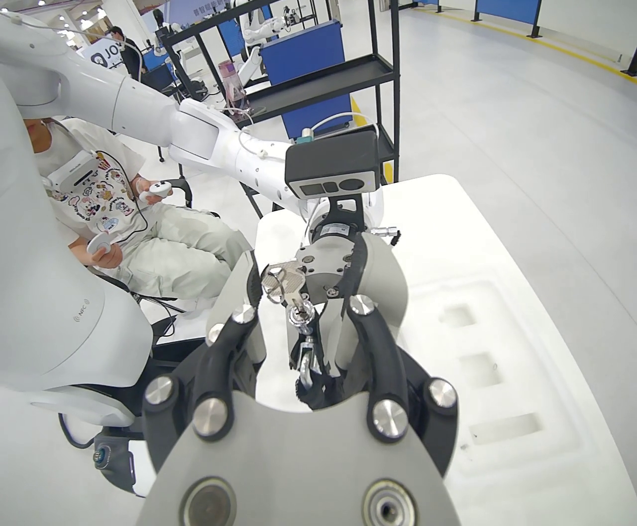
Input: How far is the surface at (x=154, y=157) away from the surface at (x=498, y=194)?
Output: 327.4 centimeters
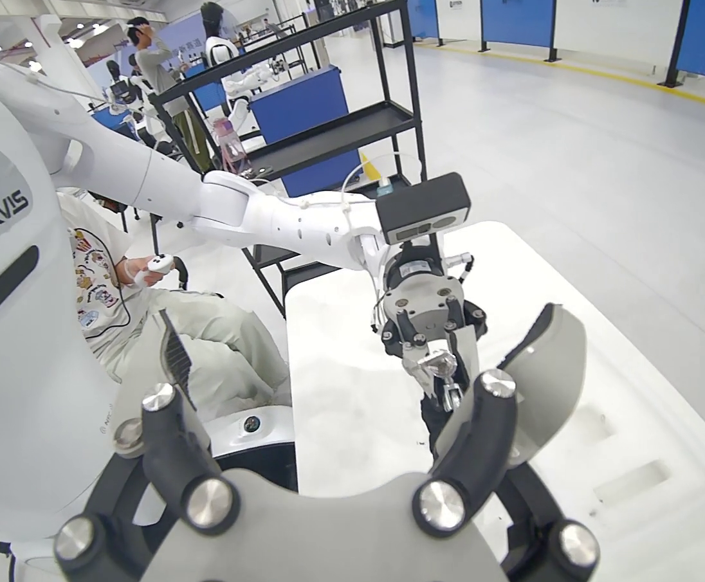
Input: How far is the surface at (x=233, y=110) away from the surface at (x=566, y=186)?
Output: 254.0 centimeters
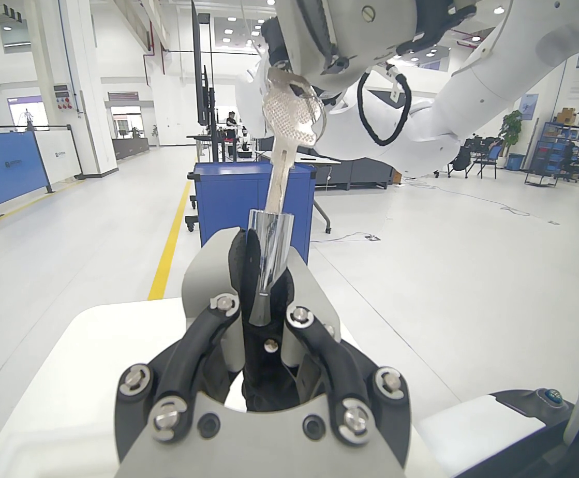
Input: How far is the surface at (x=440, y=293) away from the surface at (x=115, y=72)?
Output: 846.8 centimeters
